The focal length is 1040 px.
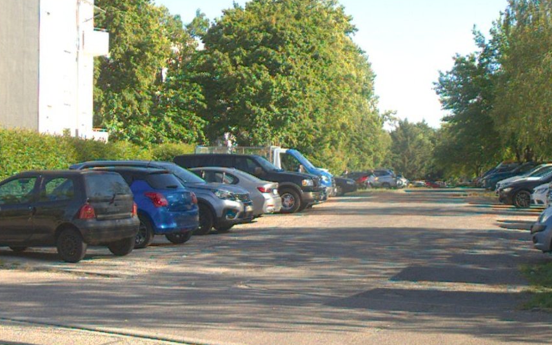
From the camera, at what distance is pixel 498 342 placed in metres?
9.88

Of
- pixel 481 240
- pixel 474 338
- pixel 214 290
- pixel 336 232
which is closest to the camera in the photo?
pixel 474 338

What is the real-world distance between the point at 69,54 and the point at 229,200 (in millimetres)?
34809

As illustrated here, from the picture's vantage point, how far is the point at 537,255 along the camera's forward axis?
57.5 ft

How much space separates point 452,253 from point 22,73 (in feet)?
126

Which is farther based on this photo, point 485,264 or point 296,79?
point 296,79

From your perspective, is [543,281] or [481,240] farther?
[481,240]

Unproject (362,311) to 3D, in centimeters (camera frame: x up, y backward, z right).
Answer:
(-149, -1178, 97)

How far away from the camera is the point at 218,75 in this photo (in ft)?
249

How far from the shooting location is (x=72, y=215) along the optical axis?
55.6 feet

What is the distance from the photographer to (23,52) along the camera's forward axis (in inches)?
2047

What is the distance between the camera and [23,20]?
5202 cm

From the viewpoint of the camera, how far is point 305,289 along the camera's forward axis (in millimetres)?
13506

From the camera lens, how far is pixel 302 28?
260 feet

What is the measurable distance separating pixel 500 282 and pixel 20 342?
6.84m

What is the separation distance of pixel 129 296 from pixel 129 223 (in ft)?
15.8

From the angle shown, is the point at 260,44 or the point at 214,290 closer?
the point at 214,290

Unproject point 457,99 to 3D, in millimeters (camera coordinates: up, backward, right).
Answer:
(5303, -79911, 13812)

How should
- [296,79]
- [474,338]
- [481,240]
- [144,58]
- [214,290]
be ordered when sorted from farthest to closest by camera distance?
[296,79] → [144,58] → [481,240] → [214,290] → [474,338]

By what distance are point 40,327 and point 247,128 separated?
6562cm

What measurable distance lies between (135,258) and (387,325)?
7305 mm

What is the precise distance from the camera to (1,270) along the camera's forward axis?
15.7 metres

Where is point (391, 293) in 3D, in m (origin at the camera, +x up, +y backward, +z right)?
(-1.45, -13.14, 1.44)
